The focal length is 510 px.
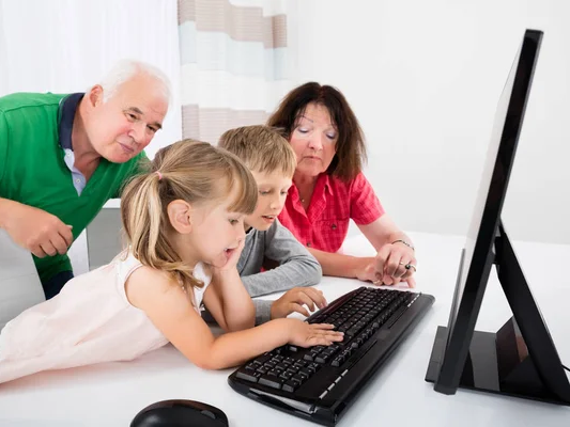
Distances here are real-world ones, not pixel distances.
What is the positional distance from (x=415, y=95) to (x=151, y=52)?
138cm

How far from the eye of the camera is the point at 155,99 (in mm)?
1178

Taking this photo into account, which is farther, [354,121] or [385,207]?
[385,207]

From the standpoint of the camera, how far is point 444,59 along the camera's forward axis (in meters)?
2.61

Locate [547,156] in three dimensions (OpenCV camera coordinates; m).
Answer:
(1.28, -0.28, 2.50)

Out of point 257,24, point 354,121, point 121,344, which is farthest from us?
point 257,24

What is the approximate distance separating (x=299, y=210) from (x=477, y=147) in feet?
4.67

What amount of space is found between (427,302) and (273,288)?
0.30m

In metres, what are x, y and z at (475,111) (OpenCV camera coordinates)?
(0.96, -0.52, 2.58)

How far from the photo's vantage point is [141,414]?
490mm

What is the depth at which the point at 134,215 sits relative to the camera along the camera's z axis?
2.48 ft

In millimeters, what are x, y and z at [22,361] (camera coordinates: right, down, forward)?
(-319, 180, 620)

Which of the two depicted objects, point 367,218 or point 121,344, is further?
point 367,218

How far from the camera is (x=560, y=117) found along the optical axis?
2.46m

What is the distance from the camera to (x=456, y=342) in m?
0.55

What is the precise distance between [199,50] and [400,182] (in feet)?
4.20

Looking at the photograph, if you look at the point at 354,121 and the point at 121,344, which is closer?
the point at 121,344

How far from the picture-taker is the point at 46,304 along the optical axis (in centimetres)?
86

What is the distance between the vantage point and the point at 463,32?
2563mm

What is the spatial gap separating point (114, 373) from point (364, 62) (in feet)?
8.00

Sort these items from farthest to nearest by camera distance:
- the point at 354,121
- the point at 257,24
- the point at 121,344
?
1. the point at 257,24
2. the point at 354,121
3. the point at 121,344

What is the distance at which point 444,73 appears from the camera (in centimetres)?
262

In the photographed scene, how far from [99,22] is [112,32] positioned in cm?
5
